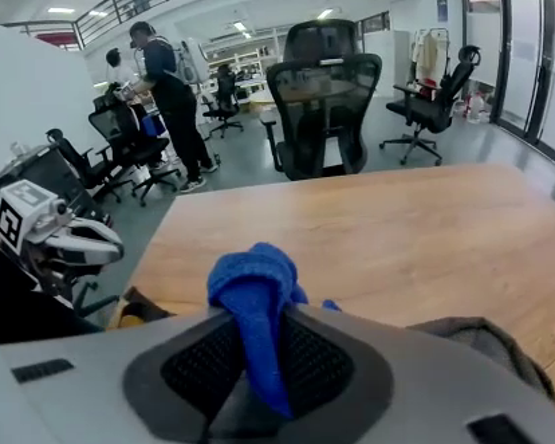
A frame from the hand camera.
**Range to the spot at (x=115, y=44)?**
Close to 8.4 ft.

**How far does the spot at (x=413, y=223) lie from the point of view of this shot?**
1.1 ft.

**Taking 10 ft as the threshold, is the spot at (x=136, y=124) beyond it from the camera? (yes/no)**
no

